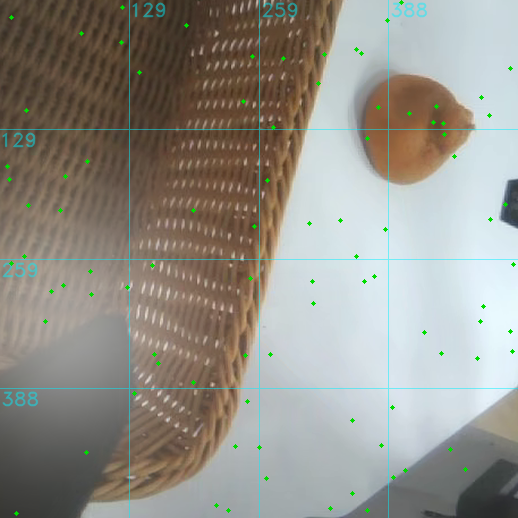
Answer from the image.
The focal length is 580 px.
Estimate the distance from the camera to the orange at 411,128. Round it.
17 inches
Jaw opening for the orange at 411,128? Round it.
3 inches
